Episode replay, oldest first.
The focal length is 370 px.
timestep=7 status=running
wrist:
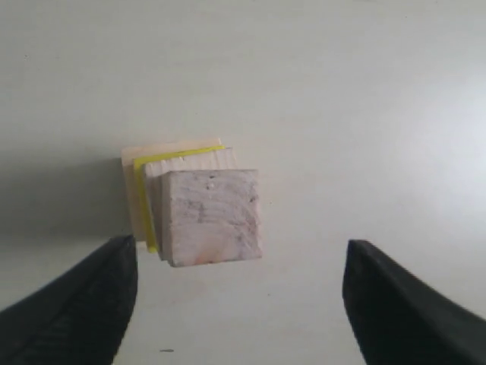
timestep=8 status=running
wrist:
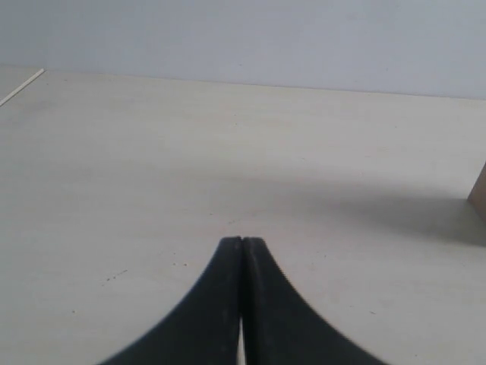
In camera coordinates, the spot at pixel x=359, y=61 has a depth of 62.8 cm.
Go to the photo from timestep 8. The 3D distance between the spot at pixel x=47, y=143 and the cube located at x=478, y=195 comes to 51.2 cm.
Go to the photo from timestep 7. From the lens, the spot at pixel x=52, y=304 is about 7.7 cm away.
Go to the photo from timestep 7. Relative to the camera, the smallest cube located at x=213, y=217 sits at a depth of 15.3 cm.
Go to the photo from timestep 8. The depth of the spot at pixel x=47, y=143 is 47.4 cm.
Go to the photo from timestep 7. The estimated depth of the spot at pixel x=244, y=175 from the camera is 15.8 cm.
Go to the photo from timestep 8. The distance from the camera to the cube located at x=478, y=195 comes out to 41.4 cm.
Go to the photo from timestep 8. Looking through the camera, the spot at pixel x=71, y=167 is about 43.7 cm away.
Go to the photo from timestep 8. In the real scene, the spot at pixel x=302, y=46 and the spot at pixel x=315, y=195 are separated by 30.4 cm, point to point.
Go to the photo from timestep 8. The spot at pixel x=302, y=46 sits 61.6 cm from the camera.
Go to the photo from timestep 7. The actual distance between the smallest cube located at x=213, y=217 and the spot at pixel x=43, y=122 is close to 25.9 cm.
